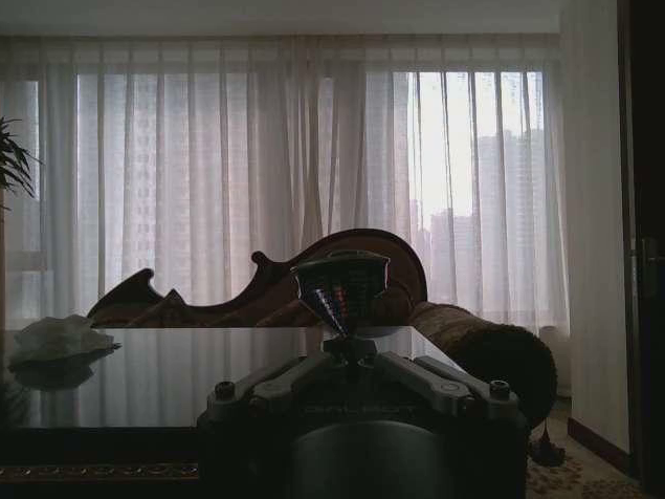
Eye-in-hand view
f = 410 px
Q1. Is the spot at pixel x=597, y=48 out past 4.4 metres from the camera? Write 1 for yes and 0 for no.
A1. 0

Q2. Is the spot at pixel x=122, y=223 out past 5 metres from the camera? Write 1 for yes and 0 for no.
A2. 0

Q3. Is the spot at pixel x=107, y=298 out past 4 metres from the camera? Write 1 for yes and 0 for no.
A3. 0

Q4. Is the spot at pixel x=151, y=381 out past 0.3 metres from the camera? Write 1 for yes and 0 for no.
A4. 1

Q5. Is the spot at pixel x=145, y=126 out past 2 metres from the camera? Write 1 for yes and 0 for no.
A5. 1

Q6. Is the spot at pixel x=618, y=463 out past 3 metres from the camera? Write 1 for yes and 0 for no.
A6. 0

